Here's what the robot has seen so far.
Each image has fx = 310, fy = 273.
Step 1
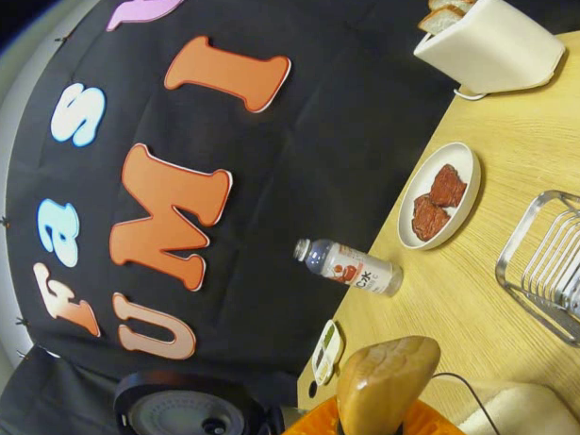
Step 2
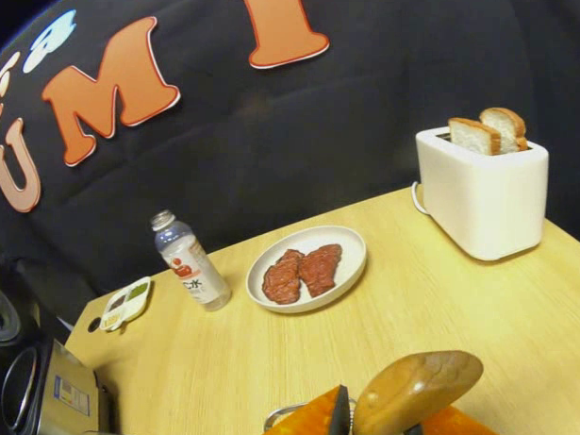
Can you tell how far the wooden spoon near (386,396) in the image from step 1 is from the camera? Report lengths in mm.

The wooden spoon near (386,396) in the image from step 1 sits about 76 millimeters away.

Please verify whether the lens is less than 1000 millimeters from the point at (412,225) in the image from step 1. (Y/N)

Y

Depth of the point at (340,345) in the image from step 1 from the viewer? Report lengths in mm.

It's 601 millimeters away.

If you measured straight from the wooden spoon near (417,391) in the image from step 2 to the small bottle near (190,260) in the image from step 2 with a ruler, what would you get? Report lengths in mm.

roughly 414 millimeters

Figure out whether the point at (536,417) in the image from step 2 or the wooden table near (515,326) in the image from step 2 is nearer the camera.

The point at (536,417) in the image from step 2 is closest.

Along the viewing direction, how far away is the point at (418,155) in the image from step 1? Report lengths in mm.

It's roughly 636 millimeters from the lens.

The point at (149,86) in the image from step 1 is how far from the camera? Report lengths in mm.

The camera is 637 millimeters from the point at (149,86) in the image from step 1.

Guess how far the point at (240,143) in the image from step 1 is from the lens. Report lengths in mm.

The depth is 671 millimeters.

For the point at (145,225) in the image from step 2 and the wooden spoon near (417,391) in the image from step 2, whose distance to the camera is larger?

The farther one is the point at (145,225) in the image from step 2.

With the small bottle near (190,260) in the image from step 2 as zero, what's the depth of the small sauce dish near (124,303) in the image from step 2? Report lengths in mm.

Around 168 millimeters, I think.

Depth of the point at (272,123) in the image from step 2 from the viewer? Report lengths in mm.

I'd say 592 millimeters.

